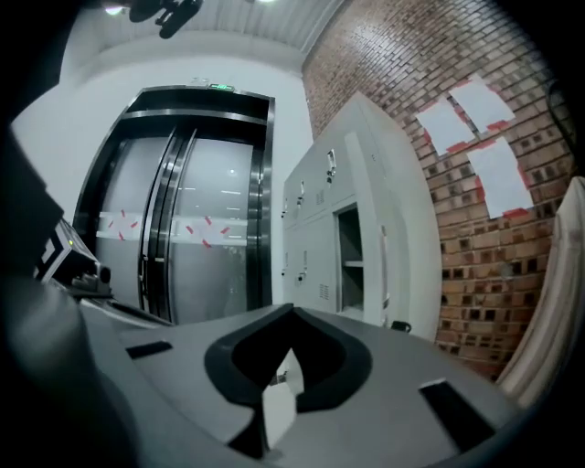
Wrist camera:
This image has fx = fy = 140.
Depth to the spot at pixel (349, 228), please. Around 595 mm
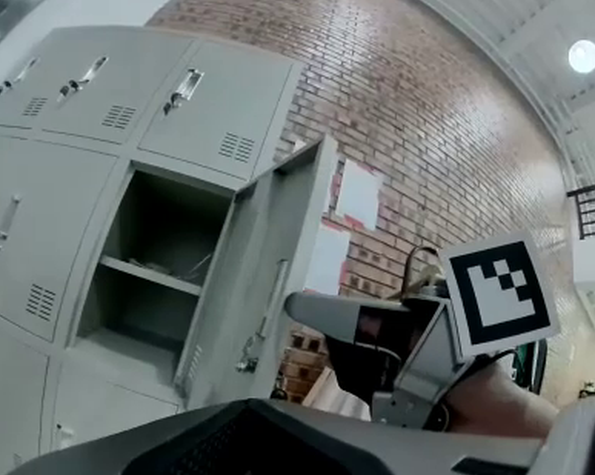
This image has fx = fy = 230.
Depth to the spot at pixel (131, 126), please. Around 431 mm
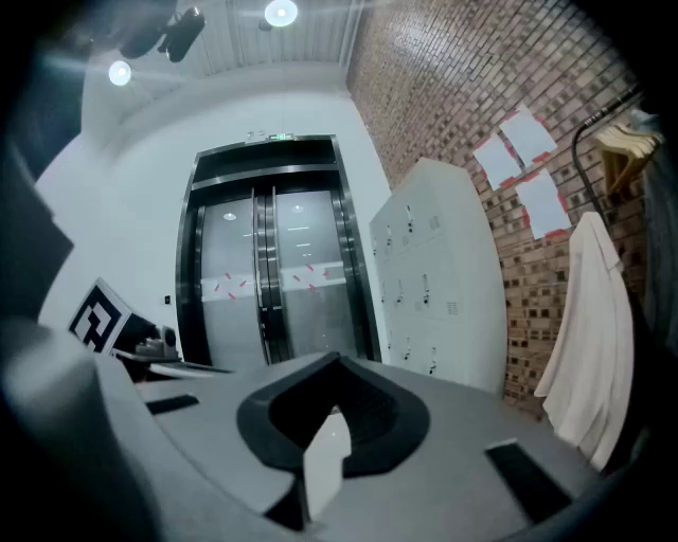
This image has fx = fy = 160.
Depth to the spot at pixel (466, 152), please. Around 778 mm
